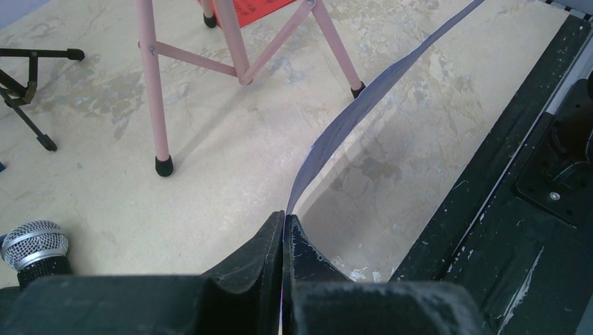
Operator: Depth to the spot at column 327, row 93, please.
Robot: ~40.6 centimetres.
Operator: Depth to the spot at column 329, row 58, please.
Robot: ~43.3 centimetres.
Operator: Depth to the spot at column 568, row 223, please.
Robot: ~31.0 centimetres.
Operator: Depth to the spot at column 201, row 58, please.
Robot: ~32.5 centimetres.
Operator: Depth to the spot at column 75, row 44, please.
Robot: ~47.2 centimetres.
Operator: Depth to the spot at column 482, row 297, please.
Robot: ~28.7 centimetres.
